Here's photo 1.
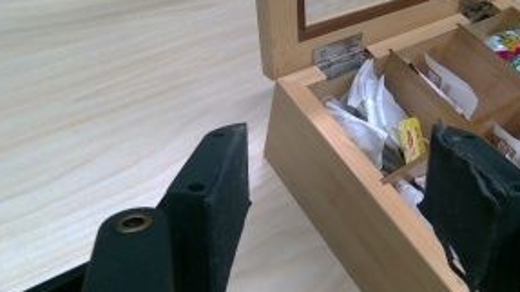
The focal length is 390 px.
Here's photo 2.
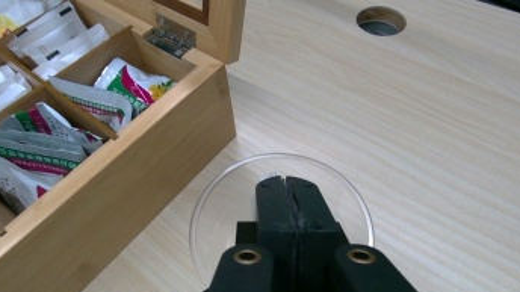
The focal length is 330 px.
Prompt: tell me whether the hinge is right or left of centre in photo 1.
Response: right

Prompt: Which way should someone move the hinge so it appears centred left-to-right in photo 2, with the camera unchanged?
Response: right

